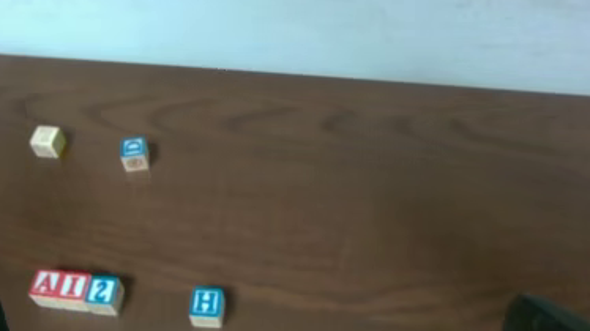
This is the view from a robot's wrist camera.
Q: So how far is the point at (426,273) from the point at (433,234), in millimetres?
A: ~51 millimetres
Q: is the camera less than 300 millimetres away from the point at (426,273)
Write 1 for yes and 0 for no.
A: 0
Q: Measure the straight-line distance from the point at (87,237) to the point at (319,282). Use millimetres.
A: ~272 millimetres
Q: how far away is the point at (396,52) from the point at (5,139)
Use millimetres.
A: ~555 millimetres
Q: Can you see whether the point at (319,282) or the point at (396,52) is farther from the camera?
A: the point at (396,52)
Q: What's the range from the camera to the point at (433,234), in millimetres?
A: ~600 millimetres
Q: Checking: how far is the point at (92,227) from my camera right now, in millimetres?
A: ~591 millimetres
